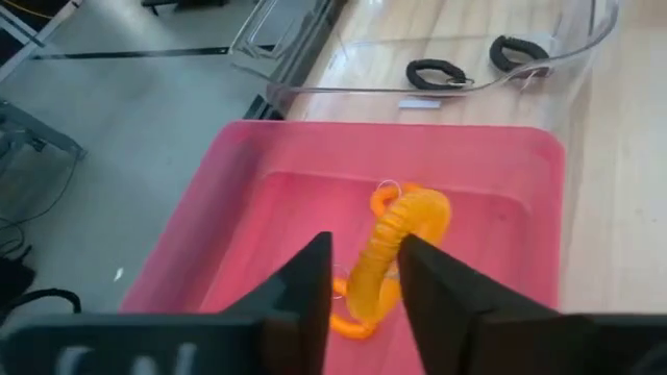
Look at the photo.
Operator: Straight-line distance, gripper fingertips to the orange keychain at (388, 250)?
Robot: 8 mm.
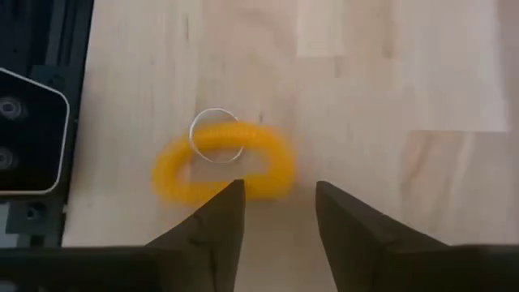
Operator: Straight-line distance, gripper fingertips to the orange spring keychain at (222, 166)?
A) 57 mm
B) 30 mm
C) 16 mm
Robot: B
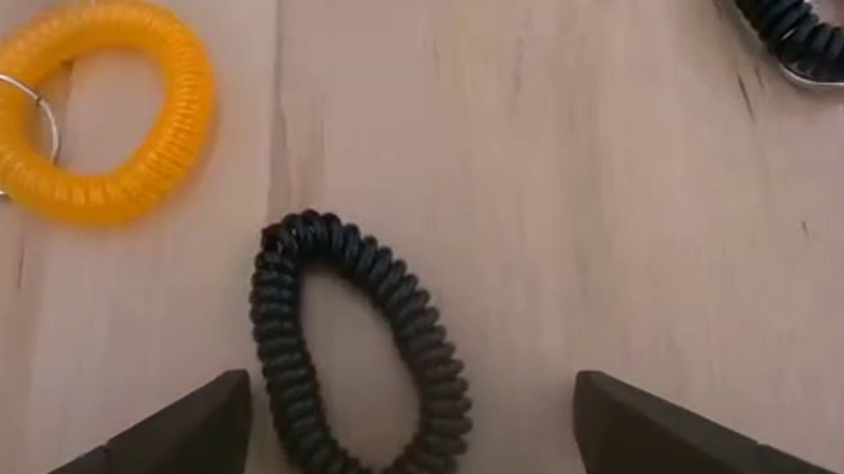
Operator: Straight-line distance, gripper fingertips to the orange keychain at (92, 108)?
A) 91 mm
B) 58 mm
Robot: A
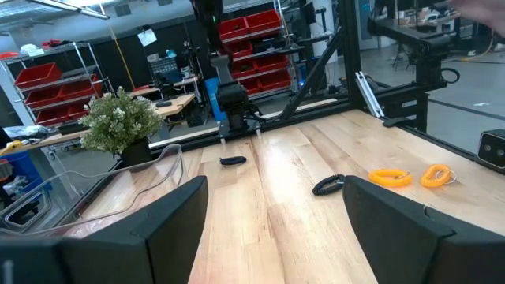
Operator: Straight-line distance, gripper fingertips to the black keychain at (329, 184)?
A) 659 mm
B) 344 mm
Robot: B
